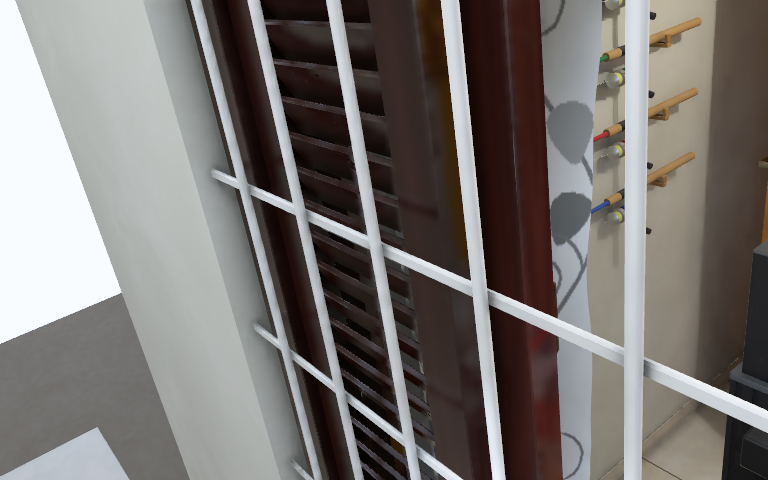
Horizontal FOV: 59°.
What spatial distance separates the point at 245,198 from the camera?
2.154ft

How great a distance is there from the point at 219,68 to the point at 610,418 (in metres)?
2.089

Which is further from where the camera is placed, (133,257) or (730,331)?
(730,331)

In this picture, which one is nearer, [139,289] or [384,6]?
[384,6]

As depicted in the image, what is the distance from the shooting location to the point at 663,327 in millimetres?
2414

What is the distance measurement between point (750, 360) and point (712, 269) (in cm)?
117.3

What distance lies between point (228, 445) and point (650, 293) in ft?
5.493

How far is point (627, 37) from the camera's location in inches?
10.52

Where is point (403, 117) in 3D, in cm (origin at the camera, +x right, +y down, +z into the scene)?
(1.4, -8.6, 47.8)

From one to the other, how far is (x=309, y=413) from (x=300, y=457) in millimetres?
114

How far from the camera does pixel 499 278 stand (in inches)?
21.29

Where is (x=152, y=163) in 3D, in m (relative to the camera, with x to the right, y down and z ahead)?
(-0.278, -0.092, 0.820)

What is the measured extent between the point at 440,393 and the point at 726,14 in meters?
2.026

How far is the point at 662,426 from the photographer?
2601mm

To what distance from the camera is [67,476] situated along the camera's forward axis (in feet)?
9.662

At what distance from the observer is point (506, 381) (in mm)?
587

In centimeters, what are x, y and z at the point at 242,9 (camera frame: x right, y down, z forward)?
(-12.6, -20.5, 60.8)

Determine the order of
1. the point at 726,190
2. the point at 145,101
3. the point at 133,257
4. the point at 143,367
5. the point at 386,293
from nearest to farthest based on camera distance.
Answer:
the point at 386,293
the point at 145,101
the point at 133,257
the point at 726,190
the point at 143,367

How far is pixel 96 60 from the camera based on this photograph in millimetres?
845

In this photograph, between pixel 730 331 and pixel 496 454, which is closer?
pixel 496 454

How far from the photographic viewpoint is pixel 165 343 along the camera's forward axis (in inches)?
46.07

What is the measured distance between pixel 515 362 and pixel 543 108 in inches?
8.36

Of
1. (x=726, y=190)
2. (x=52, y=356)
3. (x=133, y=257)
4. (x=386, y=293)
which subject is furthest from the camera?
(x=52, y=356)
